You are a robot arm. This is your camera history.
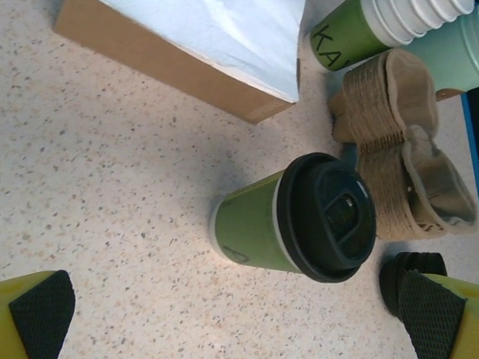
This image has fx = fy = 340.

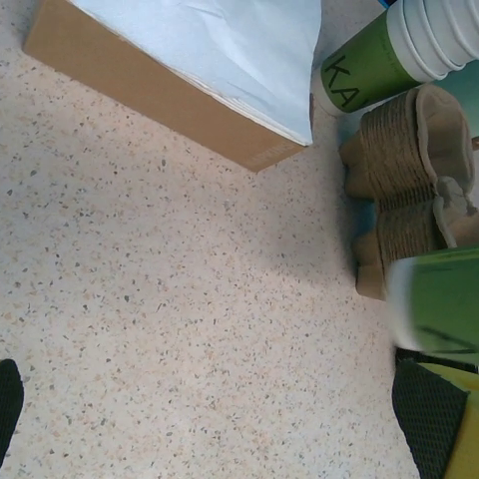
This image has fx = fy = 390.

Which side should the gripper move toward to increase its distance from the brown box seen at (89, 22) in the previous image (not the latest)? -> Right
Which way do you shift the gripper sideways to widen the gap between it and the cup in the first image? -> Left
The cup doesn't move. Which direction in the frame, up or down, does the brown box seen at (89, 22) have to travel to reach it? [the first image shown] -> Down
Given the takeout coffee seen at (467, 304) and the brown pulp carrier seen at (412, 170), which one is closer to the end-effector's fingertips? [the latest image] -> The takeout coffee
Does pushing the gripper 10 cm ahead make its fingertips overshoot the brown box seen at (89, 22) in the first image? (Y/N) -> N
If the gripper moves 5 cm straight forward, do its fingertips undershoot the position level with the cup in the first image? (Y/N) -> Y
